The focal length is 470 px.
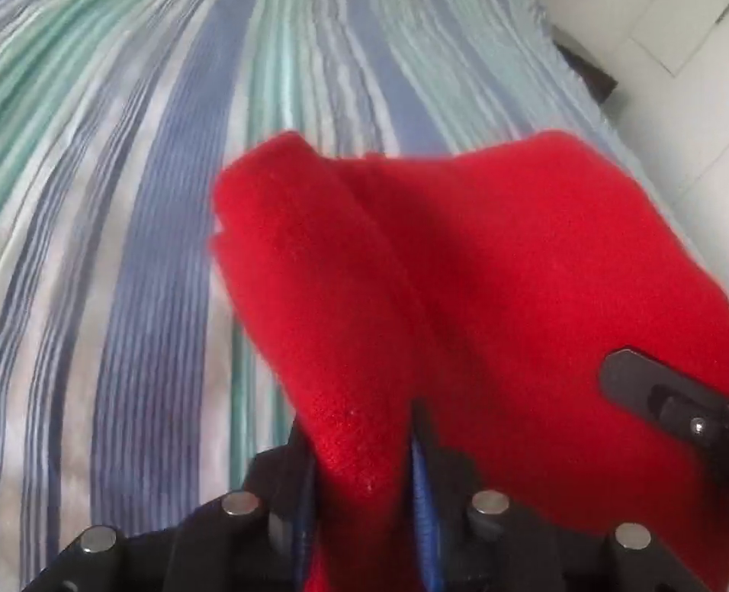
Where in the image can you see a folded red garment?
(487, 304)

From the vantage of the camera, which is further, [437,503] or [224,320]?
[224,320]

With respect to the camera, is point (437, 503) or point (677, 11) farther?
point (677, 11)

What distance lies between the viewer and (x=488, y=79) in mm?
659

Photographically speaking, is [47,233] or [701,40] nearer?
[47,233]

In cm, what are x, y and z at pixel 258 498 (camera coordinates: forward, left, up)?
(7.8, 1.9, -3.7)

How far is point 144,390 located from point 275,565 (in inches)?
6.28

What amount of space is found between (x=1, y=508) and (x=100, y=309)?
11.2 cm

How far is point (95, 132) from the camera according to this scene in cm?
27.7

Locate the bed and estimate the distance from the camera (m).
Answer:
(22, 151), 0.241 m

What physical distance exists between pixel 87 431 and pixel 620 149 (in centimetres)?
87.6

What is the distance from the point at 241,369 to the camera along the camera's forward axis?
229 millimetres

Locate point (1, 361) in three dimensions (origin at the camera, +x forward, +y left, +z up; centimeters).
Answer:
(17.2, 17.0, -3.1)

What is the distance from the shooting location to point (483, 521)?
2.82 inches

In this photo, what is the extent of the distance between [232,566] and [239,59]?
453mm

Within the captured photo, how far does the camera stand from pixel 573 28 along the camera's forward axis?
153.8 centimetres

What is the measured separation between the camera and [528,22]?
1045 mm

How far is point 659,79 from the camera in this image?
137.3 cm

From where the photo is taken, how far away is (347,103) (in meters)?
0.42
